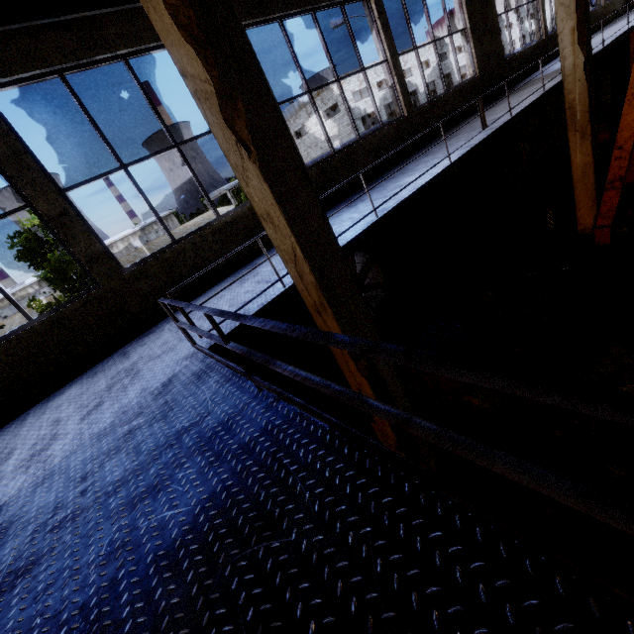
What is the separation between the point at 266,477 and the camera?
58.0 inches

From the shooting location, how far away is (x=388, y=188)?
6.02 m

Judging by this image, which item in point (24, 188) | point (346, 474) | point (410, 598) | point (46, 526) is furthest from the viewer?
point (24, 188)

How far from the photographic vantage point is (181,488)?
1.67 m

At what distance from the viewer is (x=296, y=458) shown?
149 cm

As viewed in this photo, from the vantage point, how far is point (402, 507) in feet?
3.59

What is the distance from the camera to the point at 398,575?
94 centimetres

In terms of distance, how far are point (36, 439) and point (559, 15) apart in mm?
12080

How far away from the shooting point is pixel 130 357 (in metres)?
4.30

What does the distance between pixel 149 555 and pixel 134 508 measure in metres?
0.39

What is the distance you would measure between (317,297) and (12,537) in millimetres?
2919

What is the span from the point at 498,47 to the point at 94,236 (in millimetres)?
13599

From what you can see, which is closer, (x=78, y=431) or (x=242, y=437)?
(x=242, y=437)

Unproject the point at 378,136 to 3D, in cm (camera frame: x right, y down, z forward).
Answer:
(152, -444, 778)

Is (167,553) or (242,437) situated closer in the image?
(167,553)

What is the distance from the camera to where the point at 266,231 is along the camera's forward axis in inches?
133

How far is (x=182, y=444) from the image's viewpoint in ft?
6.59

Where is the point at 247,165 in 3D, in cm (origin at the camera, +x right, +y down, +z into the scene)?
(-64, -139, 292)

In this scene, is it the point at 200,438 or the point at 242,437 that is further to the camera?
the point at 200,438

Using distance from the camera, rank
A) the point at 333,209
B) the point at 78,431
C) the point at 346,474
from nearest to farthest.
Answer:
1. the point at 346,474
2. the point at 78,431
3. the point at 333,209

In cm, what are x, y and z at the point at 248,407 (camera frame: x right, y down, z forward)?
(-44, 58, 202)

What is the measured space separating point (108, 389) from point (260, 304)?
194cm

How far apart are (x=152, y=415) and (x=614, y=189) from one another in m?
10.4
